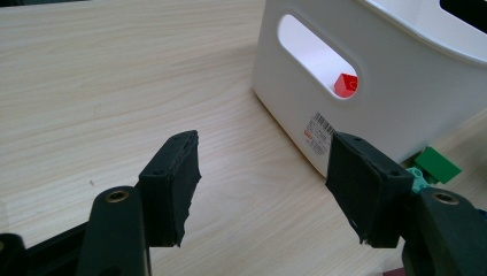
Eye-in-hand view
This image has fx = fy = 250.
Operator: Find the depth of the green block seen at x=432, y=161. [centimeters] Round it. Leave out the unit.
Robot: 23
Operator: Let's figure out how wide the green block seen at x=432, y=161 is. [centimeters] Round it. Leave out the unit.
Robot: 2
